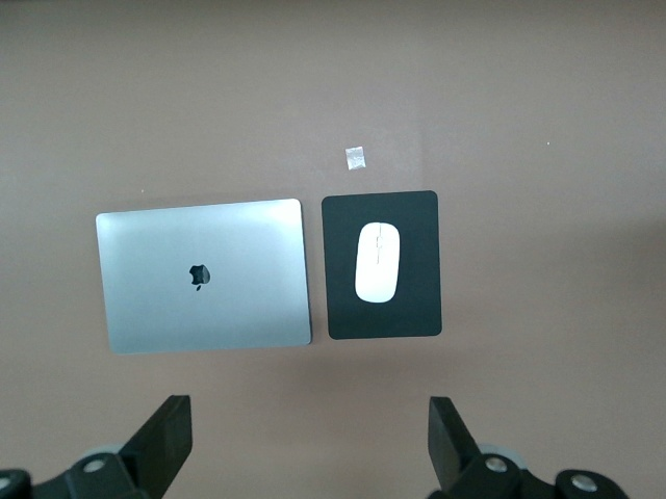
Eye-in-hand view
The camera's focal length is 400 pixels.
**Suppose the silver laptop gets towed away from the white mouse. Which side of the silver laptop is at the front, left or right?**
Left

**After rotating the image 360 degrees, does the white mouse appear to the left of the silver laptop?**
No

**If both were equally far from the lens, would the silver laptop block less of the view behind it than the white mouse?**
No

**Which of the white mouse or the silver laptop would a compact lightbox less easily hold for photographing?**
The silver laptop

